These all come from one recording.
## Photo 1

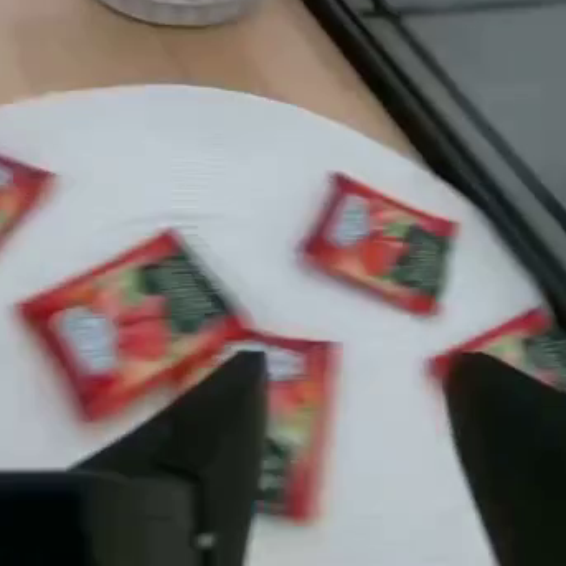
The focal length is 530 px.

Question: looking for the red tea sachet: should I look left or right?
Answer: Left

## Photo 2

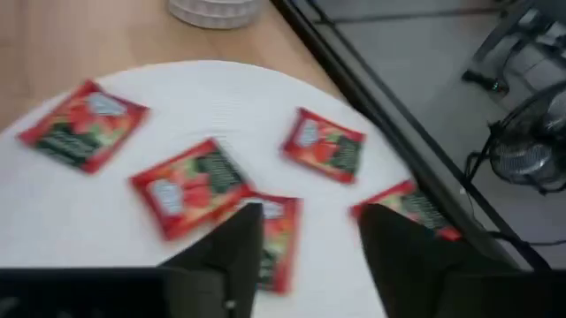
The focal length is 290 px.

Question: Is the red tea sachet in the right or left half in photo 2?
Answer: Left

